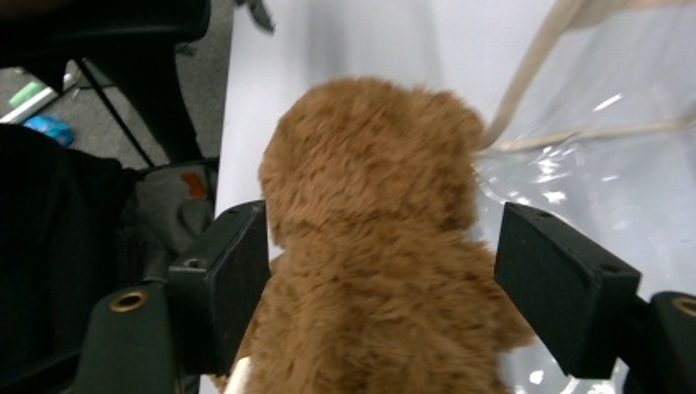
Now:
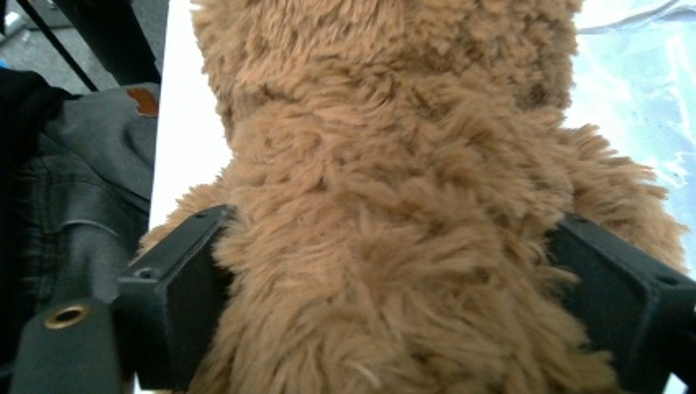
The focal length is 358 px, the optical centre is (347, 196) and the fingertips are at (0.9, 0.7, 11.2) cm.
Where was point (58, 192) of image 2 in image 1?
[136, 256]
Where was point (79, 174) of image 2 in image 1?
[149, 242]
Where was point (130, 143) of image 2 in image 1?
[182, 220]
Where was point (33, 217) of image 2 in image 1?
[119, 275]
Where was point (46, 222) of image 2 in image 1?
[129, 279]
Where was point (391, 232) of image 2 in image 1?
[365, 301]
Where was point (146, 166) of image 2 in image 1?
[193, 238]
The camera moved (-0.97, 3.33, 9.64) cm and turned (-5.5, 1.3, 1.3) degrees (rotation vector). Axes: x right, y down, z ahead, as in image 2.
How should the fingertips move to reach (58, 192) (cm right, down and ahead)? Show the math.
Same point in image 1: (136, 256)
Lens distortion: small
Corrected for the turn = (136, 256) rotated by (5.5, -1.3, -1.3) degrees = (129, 227)
Disparity in x = 129 - 58 = 71 px
Pixels from centre = 129 - 347 = -218 px
Depth = (focal length · move right - pixels from centre · move ahead) / disparity = (358 · (-0.97) - (-218) · 9.64) / 71 = (-347.26 - (-2101.52)) / 71 = 1754.26 / 71 = 24.7 cm
Right of the camera ≈ -20.2 cm
Down from the camera ≈ -0.3 cm
From the fingertips = (right, down, depth) - fingertips = (-20.2, -0.3, 24.7) - (0.9, 0.7, 11.2) = (-21.1, -1.0, 13.5) cm
Would closing now pinch that exact spot? no
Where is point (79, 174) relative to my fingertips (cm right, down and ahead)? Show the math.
Same point in image 1: (149, 242)
Lens distortion: small
Corrected for the turn = (149, 242) rotated by (5.5, -1.3, -1.3) degrees = (141, 212)
Disparity in x = 141 - 79 = 62 px
Pixels from centre = 141 - 347 = -206 px
Depth = (focal length · move right - pixels from centre · move ahead) / disparity = (358 · (-0.97) - (-206) · 9.64) / 62 = (-347.26 - (-1985.84)) / 62 = 1638.58 / 62 = 26.4 cm
Right of the camera ≈ -20.0 cm
Down from the camera ≈ -1.6 cm
From the fingertips = (right, down, depth) - fingertips = (-20.0, -1.6, 26.4) - (0.9, 0.7, 11.2) = (-20.9, -2.3, 15.2) cm
Would closing now pinch that exact spot? no
